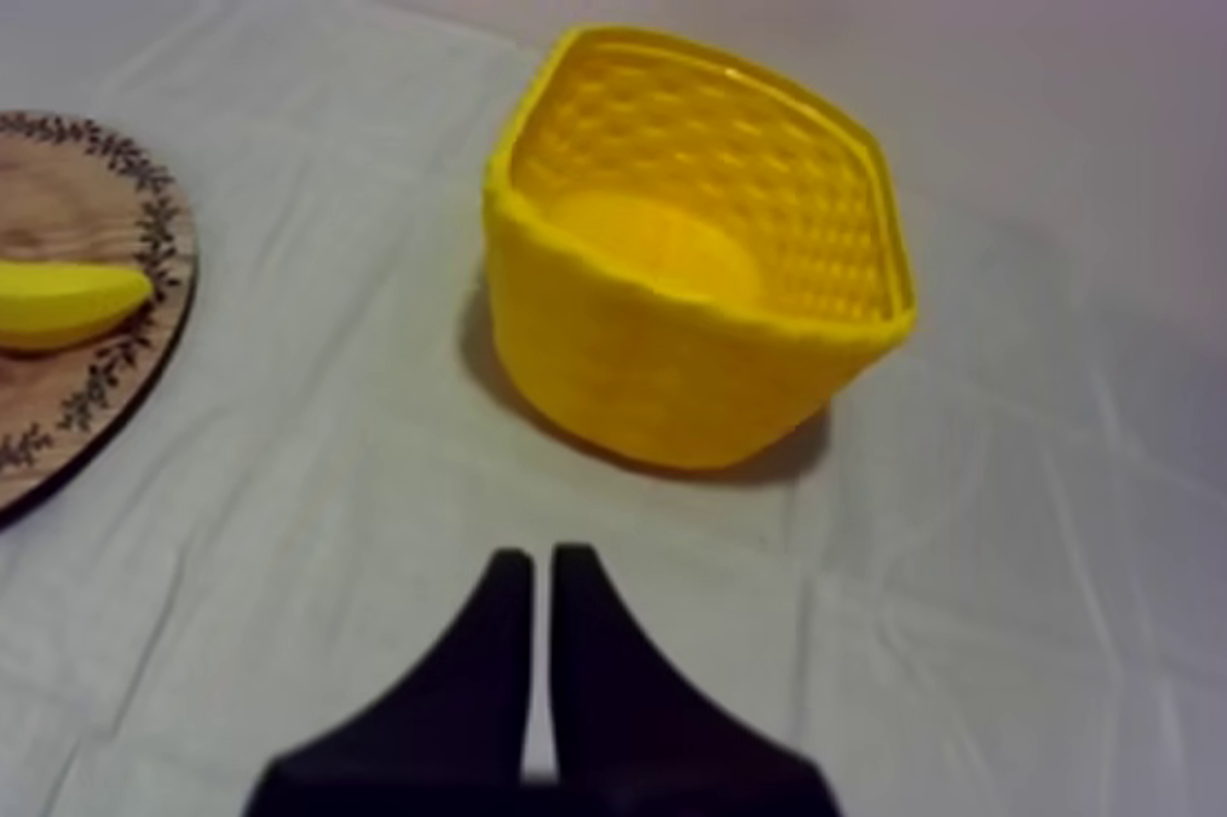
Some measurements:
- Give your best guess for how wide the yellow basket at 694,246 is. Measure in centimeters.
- It measures about 16.1 cm.
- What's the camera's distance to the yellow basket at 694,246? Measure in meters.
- Maybe 0.475 m.
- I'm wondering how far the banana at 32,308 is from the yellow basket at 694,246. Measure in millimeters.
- approx 342 mm
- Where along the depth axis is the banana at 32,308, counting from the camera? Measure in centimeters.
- Looks like 30.4 cm.
